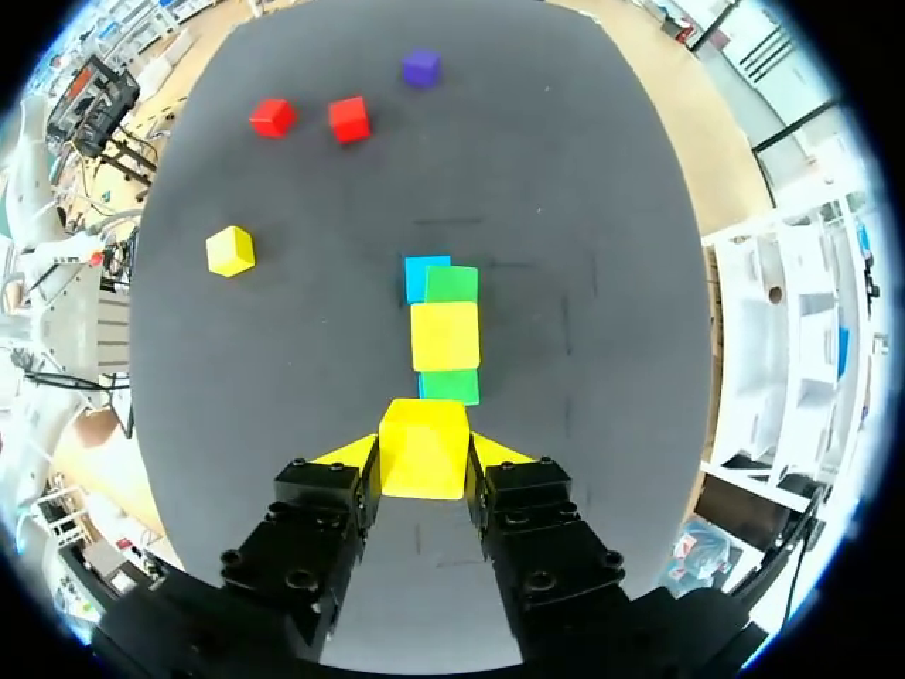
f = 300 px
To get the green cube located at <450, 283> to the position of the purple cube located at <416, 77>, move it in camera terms 2.6 cm to the left, 22.4 cm up and 5.4 cm forward.
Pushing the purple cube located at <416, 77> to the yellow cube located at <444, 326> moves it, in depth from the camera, closer
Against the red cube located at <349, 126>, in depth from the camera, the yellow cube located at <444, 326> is closer.
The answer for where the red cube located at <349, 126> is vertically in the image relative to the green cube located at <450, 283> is up.
